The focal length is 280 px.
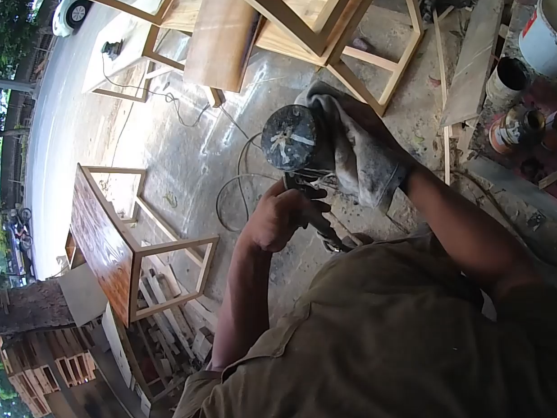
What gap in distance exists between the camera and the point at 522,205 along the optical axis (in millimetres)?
1013

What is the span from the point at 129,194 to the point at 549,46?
119.55 inches

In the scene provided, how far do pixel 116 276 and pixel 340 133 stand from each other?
5.216 feet

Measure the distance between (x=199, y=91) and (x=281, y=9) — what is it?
1.67 metres

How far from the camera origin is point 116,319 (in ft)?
6.25

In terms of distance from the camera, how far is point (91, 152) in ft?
10.34

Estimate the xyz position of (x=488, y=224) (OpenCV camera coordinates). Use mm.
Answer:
(273, 24, 288)

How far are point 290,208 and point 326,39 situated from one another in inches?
21.11

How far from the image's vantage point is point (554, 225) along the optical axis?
0.93 meters

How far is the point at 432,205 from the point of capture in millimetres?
326

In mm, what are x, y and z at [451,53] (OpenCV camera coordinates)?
(829, -795, 1031)

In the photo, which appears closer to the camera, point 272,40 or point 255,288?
point 255,288

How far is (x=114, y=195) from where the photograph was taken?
269.4 cm

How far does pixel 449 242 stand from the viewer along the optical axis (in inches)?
12.97

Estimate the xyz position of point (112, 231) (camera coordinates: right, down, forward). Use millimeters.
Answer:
(-983, 138, 1399)

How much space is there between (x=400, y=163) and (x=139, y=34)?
172.8cm

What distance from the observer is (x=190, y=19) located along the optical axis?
99.8 cm

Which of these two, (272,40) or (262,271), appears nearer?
(262,271)

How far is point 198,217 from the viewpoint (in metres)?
1.98

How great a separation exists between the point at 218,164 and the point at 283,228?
5.055 feet
